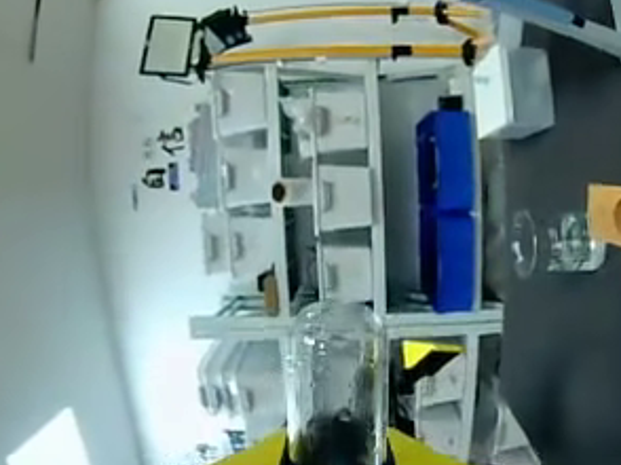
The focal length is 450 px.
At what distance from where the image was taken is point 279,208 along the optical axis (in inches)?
73.31

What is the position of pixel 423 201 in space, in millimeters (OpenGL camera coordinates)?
(578, 163, -2242)

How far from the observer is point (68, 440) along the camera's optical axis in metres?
2.008

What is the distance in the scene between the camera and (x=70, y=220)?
2.313m

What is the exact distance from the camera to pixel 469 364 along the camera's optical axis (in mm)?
1858

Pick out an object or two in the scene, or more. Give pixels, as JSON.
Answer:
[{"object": "small glass vessel", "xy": [556, 237]}]

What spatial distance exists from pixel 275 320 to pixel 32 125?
161.7cm

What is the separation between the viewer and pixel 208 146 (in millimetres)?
2423

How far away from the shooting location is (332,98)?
70.73 inches

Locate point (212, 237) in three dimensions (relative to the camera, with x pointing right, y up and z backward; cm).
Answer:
(-45.8, -2.0, -204.9)

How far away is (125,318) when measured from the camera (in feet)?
8.574

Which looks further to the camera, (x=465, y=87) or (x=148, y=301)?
(x=148, y=301)

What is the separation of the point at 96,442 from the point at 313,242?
1803 mm

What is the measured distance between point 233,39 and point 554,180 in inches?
75.76

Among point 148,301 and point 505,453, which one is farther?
point 148,301

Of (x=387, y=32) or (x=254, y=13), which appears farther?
(x=387, y=32)

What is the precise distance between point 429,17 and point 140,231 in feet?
6.651

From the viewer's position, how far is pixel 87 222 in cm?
248.0
